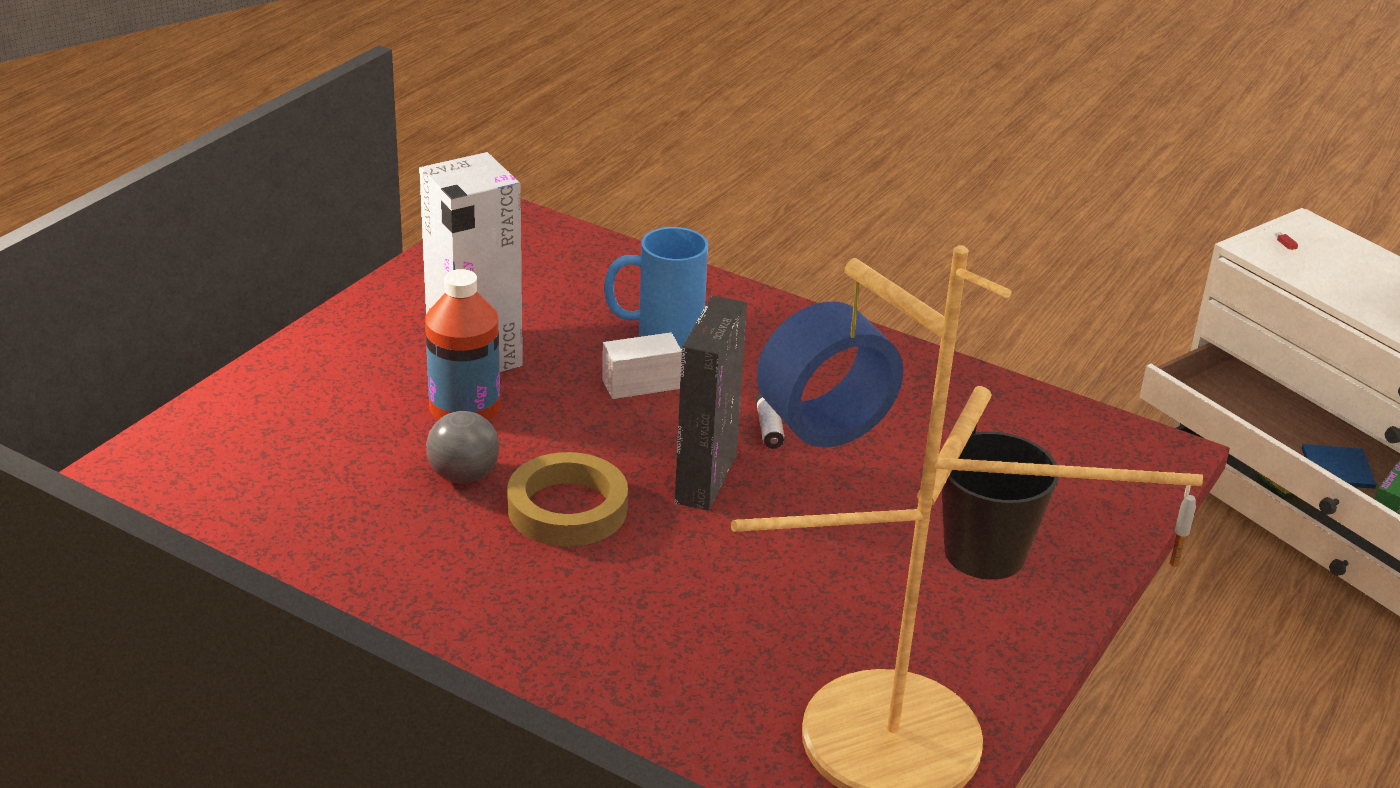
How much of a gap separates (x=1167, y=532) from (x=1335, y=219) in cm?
267.3

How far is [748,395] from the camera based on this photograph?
185.0cm

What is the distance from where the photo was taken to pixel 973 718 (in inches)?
57.80

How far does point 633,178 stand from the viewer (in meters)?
4.14

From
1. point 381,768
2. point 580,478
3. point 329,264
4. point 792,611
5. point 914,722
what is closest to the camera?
point 381,768

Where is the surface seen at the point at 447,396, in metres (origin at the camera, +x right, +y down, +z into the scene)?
(-0.240, 0.002, 1.769)

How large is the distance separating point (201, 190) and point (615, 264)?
0.46 m

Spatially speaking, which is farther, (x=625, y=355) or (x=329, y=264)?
(x=329, y=264)

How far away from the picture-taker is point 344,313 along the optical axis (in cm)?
194.2

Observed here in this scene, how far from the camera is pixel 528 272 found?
202.6 cm

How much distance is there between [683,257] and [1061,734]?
3.946 ft

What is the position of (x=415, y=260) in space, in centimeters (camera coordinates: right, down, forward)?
(-31.1, -14.6, 203.7)

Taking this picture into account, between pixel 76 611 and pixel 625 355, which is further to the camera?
pixel 625 355

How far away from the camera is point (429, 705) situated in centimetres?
112.9

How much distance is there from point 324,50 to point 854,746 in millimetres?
3541

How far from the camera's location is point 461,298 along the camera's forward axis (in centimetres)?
173.0

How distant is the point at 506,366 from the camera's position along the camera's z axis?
1864mm
